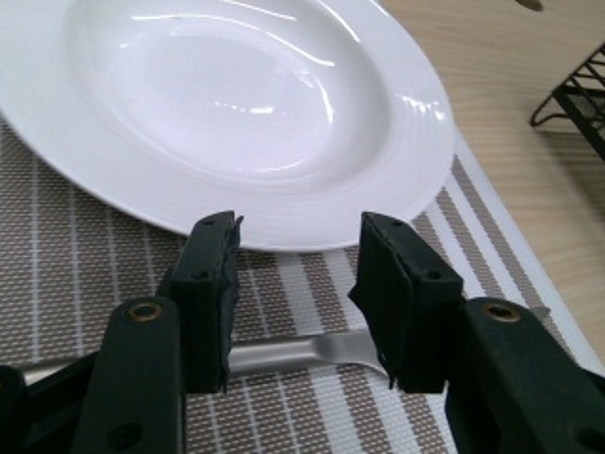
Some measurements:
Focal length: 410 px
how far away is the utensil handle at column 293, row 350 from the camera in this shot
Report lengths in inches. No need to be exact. 6 inches
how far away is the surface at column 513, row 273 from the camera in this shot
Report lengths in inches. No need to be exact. 9 inches
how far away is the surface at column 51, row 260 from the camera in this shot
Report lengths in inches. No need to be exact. 5 inches
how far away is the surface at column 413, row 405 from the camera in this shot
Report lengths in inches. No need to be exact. 6 inches
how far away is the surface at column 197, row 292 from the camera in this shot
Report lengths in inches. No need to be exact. 3 inches
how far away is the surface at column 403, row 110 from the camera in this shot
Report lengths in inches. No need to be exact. 8 inches
